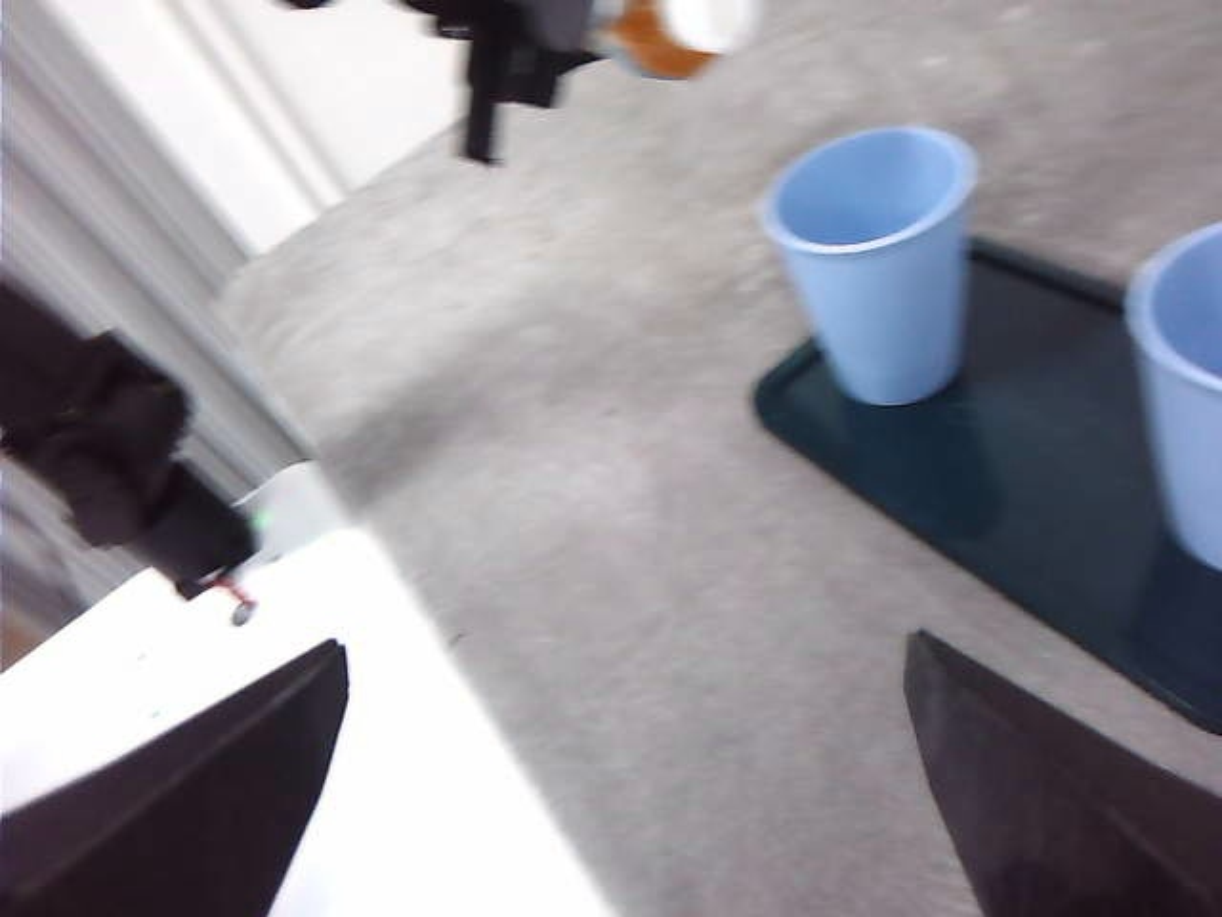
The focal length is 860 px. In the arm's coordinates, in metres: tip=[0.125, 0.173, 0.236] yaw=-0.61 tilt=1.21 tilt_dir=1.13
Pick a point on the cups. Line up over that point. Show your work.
Cups: pixel (879, 258)
Going straight down, the gripper lands: below the image
Gap right in the image ≈ 0.062 m
Gap up in the image ≈ 0.235 m
Image right, in the arm's axes = (cos(yaw), sin(yaw)) = (cos(-0.61), sin(-0.61)) = (0.820, -0.573)
Image up, in the arm's axes = (-sin(yaw), cos(yaw)) = (0.573, 0.820)
Move = gap right * image right + gap up * image up = 0.062 * (0.820, -0.573) + 0.235 * (0.573, 0.820) = (0.185, 0.157) m
Goal = tip + move = (0.125, 0.173) + (0.185, 0.157) = (0.310, 0.330) m
Distance to move = sqrt(0.185^2 + 0.157^2) = 0.243 m
Lined up before the move (within 0.02 m)? 0.243 >= 0.02, so no
